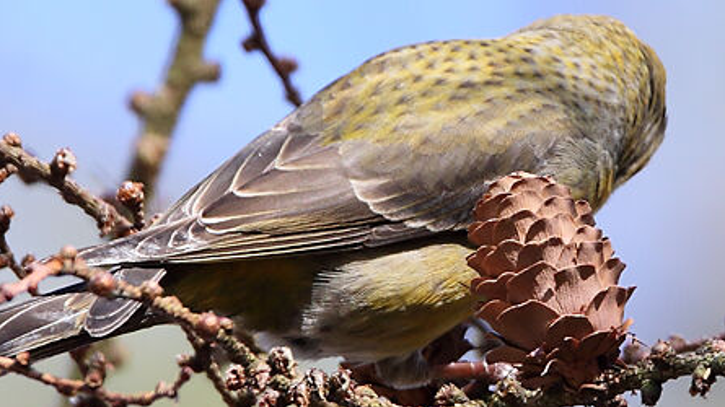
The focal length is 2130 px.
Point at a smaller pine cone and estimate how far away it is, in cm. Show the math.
Position in the image: (546, 282)
Opposite edges: (509, 175), (584, 385)
Size in pixels = sqrt((584 - 509)**2 + (385 - 175)**2) = 223 px
Actual size ~ 3.8 cm
Depth = focal length * actual size / size in pixels = 2130 * 3.8 / 223 = 36.3 cm
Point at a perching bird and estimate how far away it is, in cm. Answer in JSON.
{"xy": [369, 197], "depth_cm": 45.0}
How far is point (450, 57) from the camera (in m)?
0.49
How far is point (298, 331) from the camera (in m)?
0.44
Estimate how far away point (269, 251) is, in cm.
43.0
